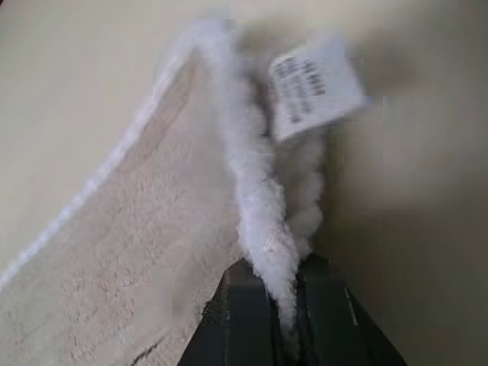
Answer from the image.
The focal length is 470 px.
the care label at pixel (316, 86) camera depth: 10 centimeters.
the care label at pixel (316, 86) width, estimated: 2 centimeters.
